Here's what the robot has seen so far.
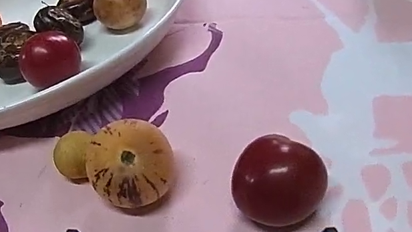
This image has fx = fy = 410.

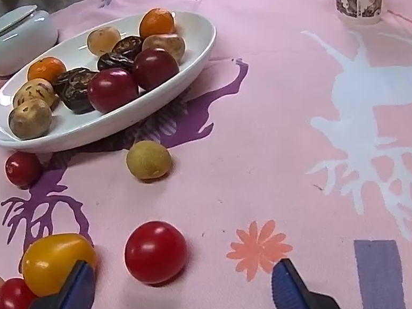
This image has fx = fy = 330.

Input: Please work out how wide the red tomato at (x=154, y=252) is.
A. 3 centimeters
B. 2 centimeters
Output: A. 3 centimeters
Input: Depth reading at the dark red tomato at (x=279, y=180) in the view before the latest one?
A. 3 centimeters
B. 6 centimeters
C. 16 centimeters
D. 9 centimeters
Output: C. 16 centimeters
